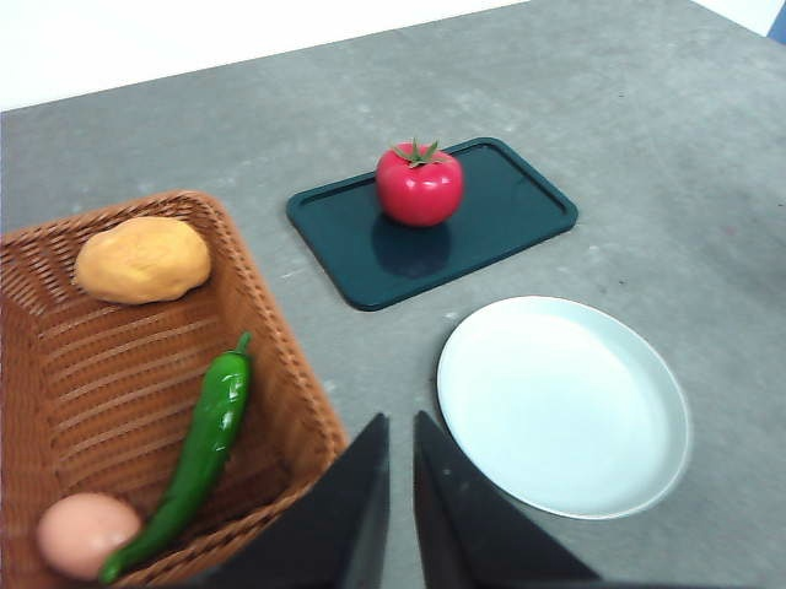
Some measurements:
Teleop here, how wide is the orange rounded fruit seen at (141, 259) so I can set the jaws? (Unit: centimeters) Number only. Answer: 6.6
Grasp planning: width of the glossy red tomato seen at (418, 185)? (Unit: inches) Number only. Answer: 3.2
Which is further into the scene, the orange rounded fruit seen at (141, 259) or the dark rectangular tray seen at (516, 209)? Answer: dark rectangular tray
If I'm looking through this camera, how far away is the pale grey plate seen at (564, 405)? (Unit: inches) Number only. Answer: 17.0
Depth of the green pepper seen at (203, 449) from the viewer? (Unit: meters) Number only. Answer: 0.350
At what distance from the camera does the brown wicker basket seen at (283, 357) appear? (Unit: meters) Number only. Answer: 0.368
